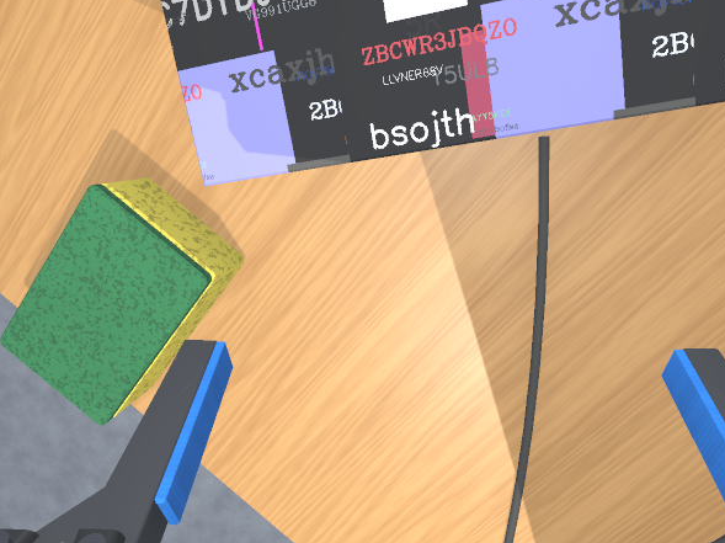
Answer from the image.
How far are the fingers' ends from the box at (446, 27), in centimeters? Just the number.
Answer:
11.7
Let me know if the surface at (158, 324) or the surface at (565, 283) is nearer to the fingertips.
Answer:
surface at (565, 283)
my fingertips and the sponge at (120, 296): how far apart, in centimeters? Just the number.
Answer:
17.7
